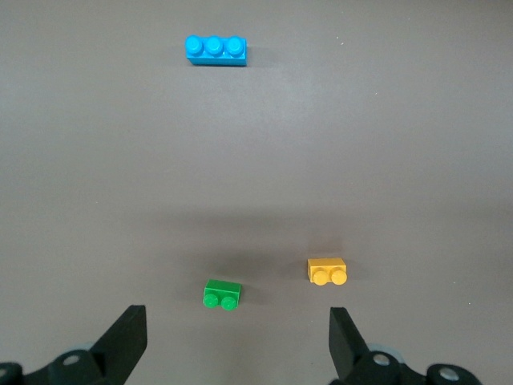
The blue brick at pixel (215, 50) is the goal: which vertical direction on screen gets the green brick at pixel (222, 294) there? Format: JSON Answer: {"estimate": "up"}
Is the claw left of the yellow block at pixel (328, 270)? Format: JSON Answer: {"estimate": true}
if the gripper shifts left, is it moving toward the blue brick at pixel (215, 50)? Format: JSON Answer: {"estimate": true}
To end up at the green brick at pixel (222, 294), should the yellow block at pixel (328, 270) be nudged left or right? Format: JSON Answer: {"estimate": "left"}
